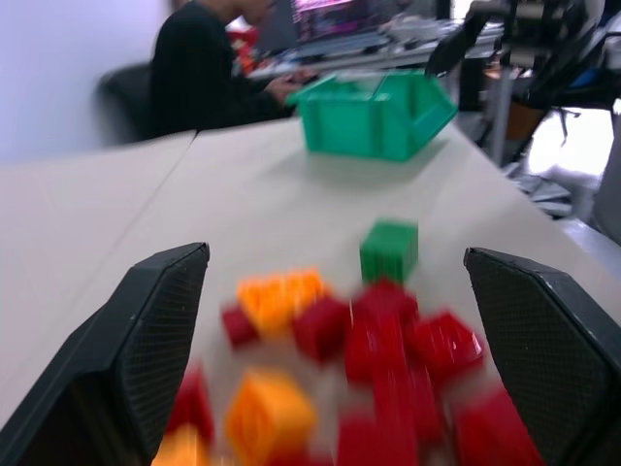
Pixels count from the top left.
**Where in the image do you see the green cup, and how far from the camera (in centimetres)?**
Not visible

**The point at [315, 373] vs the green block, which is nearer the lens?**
The point at [315, 373]

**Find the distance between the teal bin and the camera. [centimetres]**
42.0 cm

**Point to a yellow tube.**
Not in this picture

